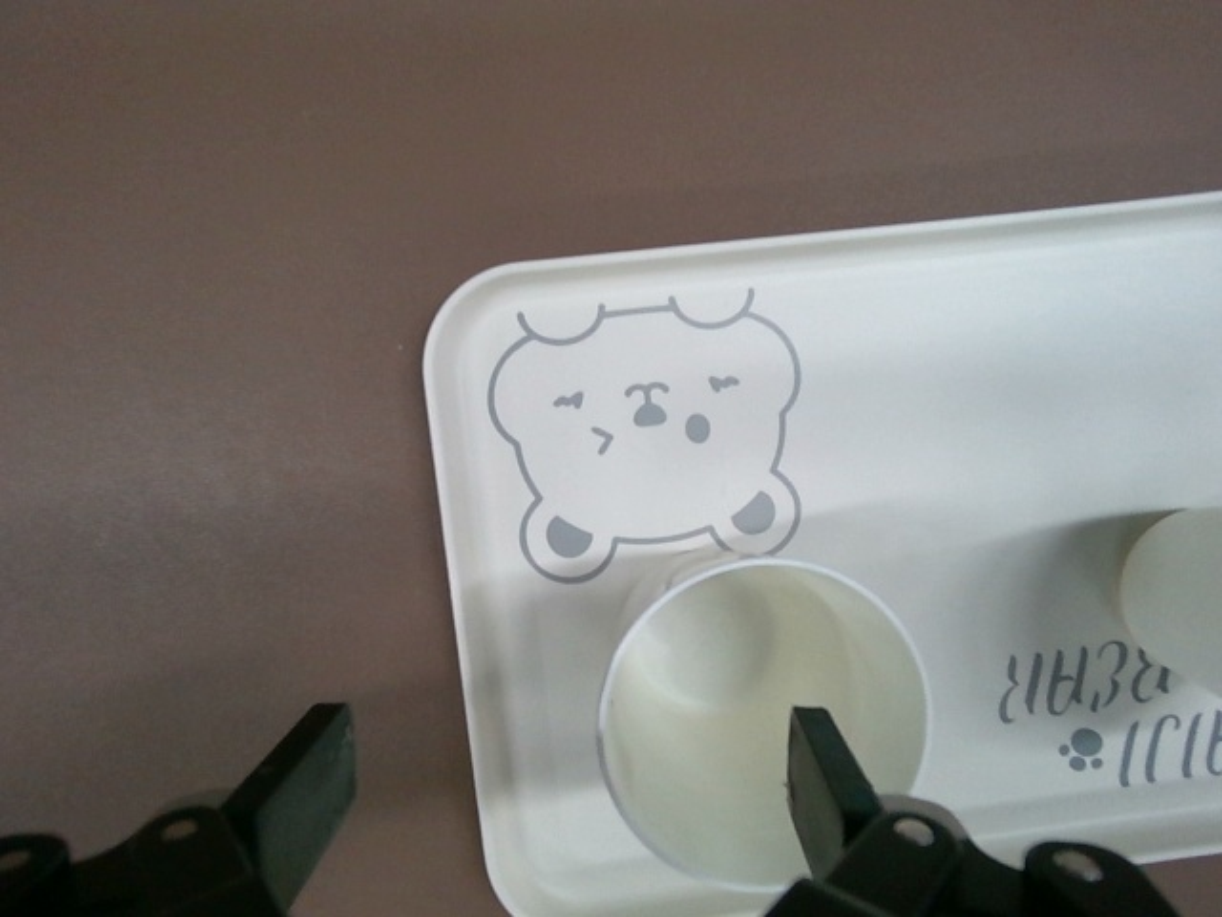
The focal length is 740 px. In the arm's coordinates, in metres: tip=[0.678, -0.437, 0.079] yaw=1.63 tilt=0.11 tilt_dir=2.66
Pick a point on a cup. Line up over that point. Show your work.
Cup: at (1173, 564)
Spot straight below the gripper: (573, 655)
Error right in the picture ≈ 0.193 m
Error up in the picture ≈ 0.028 m
Picture right, in the arm's axes = (cos(yaw), sin(yaw)) = (cos(1.63), sin(1.63)) = (-0.059, 0.998)
Picture up, in the arm's axes = (-sin(yaw), cos(yaw)) = (-0.998, -0.059)
Move = error right * picture right + error up * picture up = 0.193 * (-0.059, 0.998) + 0.028 * (-0.998, -0.059) = (-0.039, 0.191) m
New position = tip + move = (0.678, -0.437) + (-0.039, 0.191) = (0.639, -0.246) m
Length of the move = sqrt((-0.039)^2 + 0.191^2) = 0.195 m
Lined up already (within 0.02 m)? 0.195 >= 0.02, so no
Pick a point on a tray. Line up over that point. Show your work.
Tray: at (951, 411)
Spot straight below the gripper: (573, 655)
Error right in the picture ≈ 0.130 m
Error up in the picture ≈ 0.079 m
Picture right, in the arm's axes = (cos(yaw), sin(yaw)) = (cos(1.63), sin(1.63)) = (-0.059, 0.998)
Picture up, in the arm's axes = (-sin(yaw), cos(yaw)) = (-0.998, -0.059)
Move = error right * picture right + error up * picture up = 0.130 * (-0.059, 0.998) + 0.079 * (-0.998, -0.059) = (-0.087, 0.125) m
New position = tip + move = (0.678, -0.437) + (-0.087, 0.125) = (0.591, -0.312) m
Length of the move = sqrt((-0.087)^2 + 0.125^2) = 0.152 m
Lined up already (within 0.02 m)? 0.152 >= 0.02, so no
